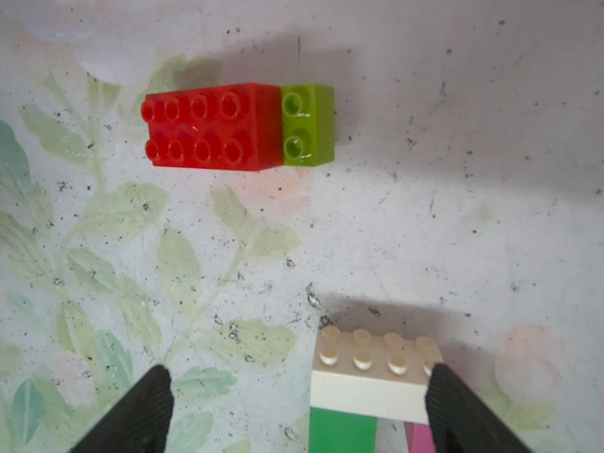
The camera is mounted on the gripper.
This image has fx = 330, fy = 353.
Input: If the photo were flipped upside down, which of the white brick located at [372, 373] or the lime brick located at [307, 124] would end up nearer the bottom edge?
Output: the lime brick
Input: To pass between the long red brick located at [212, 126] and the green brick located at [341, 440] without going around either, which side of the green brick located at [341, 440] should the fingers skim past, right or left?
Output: left
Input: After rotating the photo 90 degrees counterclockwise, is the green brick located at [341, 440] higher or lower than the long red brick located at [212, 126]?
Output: higher
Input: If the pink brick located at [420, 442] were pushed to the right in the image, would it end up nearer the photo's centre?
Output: no
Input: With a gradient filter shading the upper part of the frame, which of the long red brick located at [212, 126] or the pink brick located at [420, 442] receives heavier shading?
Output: the long red brick
